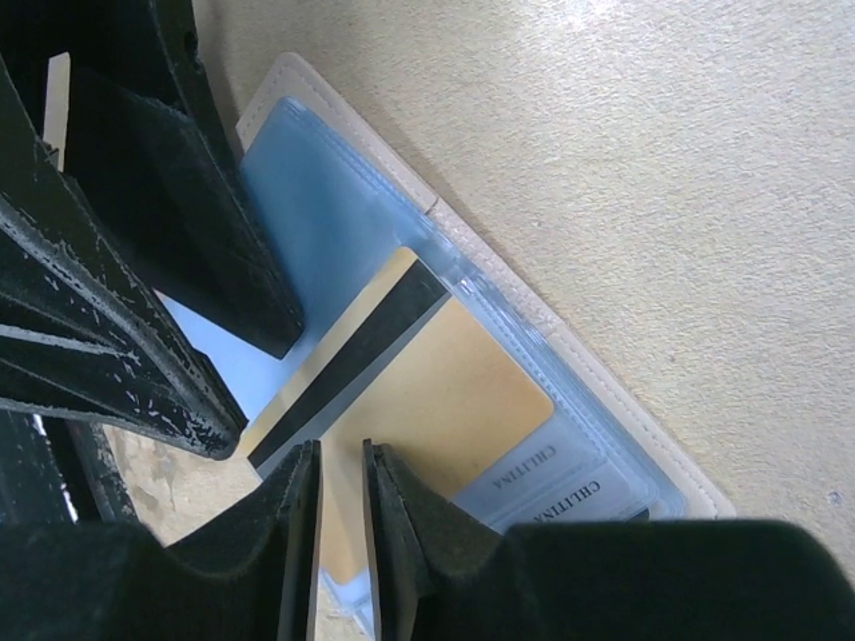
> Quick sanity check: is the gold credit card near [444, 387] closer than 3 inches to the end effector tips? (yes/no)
Yes.
